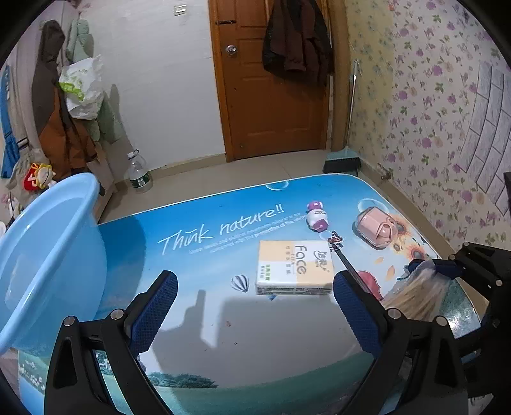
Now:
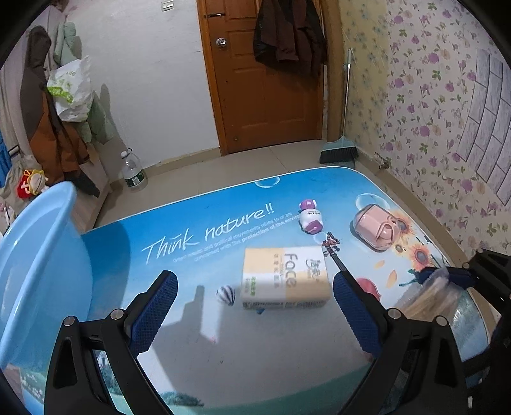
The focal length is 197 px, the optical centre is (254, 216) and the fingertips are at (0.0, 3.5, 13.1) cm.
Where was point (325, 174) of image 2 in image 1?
[330, 180]
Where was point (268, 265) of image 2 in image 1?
[281, 255]
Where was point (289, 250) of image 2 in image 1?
[299, 243]
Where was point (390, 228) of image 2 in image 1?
[388, 227]
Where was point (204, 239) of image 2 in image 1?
[219, 234]
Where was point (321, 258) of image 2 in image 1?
[328, 250]
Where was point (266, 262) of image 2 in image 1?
[278, 252]
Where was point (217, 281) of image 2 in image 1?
[231, 271]
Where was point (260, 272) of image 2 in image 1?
[274, 261]
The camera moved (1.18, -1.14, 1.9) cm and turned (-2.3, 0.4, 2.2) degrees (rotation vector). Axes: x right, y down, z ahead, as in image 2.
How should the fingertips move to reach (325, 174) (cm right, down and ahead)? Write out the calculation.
Same point in image 1: (330, 180)
Lens distortion: small
With the camera's turn undone = (330, 180) rotated by (2.3, -0.4, -2.2) degrees = (327, 169)
Disparity in y = 169 − 174 = -5 px, too small to triangulate
Depth ≈ 26.7 cm
Right of the camera ≈ 10.3 cm
Down from the camera ≈ -6.1 cm
Offset = (right, down, depth) − fingertips = (10.3, -6.1, 26.7) − (0.0, 3.5, 13.1) = (10.3, -9.6, 13.6) cm
Between the fingers? no
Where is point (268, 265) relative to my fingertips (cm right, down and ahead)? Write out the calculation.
Same point in image 1: (281, 255)
Lens distortion: small
With the camera's turn undone = (281, 255) rotated by (2.3, -0.4, -2.2) degrees = (281, 246)
Disparity in y = 246 − 265 = -19 px
Pixels from centre = 246 − 216 = 30 px
Depth = (focal length × move down − pixels from centre × move ahead) / disparity = (197 × (-1.14) − 30 × 1.9) / (-19) = (-224.58 − 57) / (-19) = -281.58 / (-19) = 14.8 cm
Right of the camera = (x − centre x) × depth / focal length = (268 − 254) × 14.8 / 197 = 1.1 cm
Down from the camera = (y − centre y) × depth / focal length = (265 − 216) × 14.8 / 197 = 3.7 cm
Offset = (right, down, depth) − fingertips = (1.1, 3.7, 14.8) − (0.0, 3.5, 13.1) = (1.1, 0.2, 1.7) cm
Between the fingers? no
